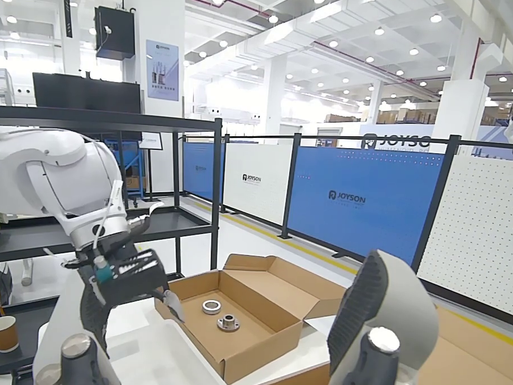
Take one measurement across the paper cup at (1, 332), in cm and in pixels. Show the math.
Physical size: about 9.9 cm
Edges: (0, 317), (4, 352)
Size in pixels = sqrt((4 - 0)^2 + (352 - 317)^2) = 35 px
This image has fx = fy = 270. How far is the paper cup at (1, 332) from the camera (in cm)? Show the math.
Distance = focal length * physical size / size in pixels = 270 * 9.9 / 35 = 76.4 cm
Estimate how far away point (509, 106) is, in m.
5.072
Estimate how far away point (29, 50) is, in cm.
451.7
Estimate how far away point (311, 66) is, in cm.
544.3
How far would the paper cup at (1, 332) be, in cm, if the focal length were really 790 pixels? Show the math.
Distance = focal length * physical size / size in pixels = 790 * 9.9 / 35 = 223.5 cm
